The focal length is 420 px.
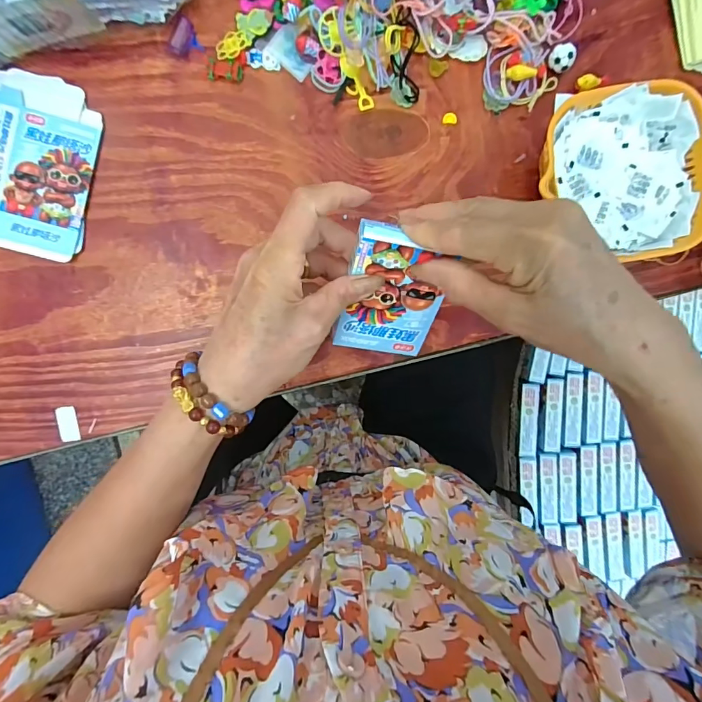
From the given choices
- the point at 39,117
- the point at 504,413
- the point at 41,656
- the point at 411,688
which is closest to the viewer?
the point at 411,688

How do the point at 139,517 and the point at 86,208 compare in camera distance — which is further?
the point at 86,208

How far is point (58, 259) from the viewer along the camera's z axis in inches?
14.50

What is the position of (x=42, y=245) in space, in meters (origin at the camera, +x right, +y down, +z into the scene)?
(-0.267, -0.092, 0.366)

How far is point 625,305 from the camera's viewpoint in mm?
208

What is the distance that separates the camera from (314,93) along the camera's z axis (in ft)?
1.244

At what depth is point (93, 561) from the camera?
10.19 inches

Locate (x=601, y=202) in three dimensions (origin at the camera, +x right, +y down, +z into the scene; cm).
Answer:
(21.6, -12.8, 36.4)

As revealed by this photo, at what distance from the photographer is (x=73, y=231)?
37.2 cm

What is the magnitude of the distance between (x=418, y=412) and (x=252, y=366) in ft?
1.245

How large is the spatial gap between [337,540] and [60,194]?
36.7 cm

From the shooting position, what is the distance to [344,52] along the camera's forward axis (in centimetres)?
35.8

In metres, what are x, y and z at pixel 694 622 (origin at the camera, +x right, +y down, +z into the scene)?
(0.194, 0.153, 0.238)

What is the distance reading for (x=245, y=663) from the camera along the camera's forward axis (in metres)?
0.177

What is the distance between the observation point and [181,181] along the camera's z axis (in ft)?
1.243

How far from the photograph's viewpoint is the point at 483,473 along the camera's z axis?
0.538 m

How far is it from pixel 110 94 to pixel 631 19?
47.9 cm

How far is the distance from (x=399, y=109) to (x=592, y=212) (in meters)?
0.194

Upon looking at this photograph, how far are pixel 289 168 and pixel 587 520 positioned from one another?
54.0 cm

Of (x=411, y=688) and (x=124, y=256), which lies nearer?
(x=411, y=688)

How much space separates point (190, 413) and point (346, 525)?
0.419 feet

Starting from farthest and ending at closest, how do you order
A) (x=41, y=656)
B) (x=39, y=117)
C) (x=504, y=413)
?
1. (x=504, y=413)
2. (x=39, y=117)
3. (x=41, y=656)
